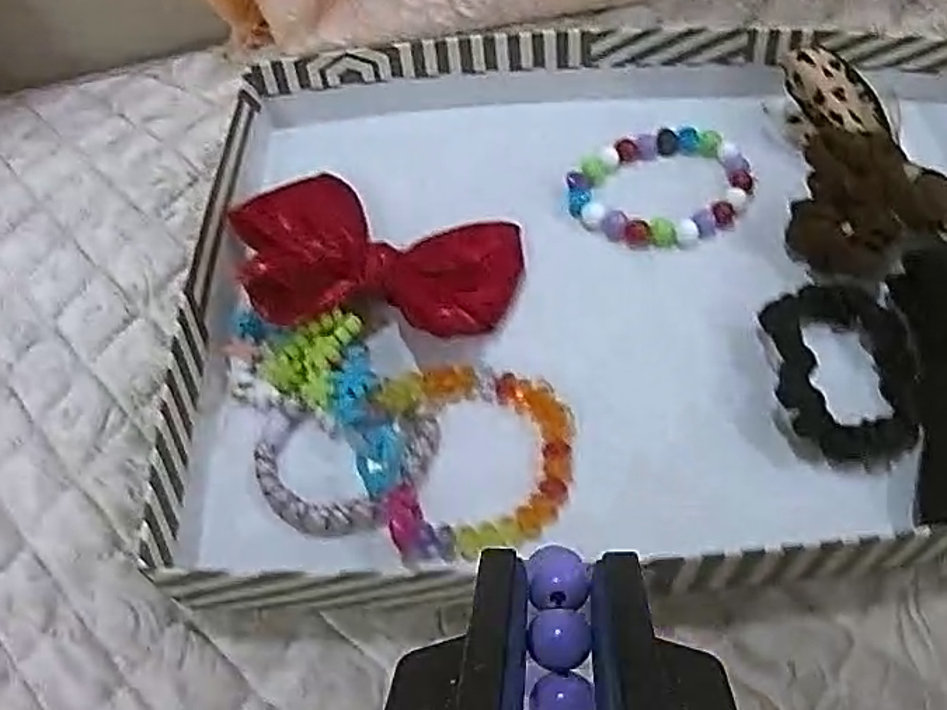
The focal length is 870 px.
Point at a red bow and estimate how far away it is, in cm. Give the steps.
Location: (309, 244)
Endpoints: (248, 245), (522, 265)
Size in pixels = sqrt((522 - 248)^2 + (265 - 245)^2) = 275 px
True size ≈ 10.1 cm
Distance from the camera = focal length * true size / size in pixels = 870 * 10.1 / 275 = 32.0 cm
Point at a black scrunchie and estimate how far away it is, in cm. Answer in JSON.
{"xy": [824, 302], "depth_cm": 29.4}
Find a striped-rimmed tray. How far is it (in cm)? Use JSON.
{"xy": [285, 93], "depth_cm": 35.1}
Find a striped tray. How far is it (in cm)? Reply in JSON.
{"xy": [550, 49], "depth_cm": 34.6}
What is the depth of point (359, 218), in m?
0.312
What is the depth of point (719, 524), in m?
0.261
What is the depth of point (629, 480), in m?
0.269
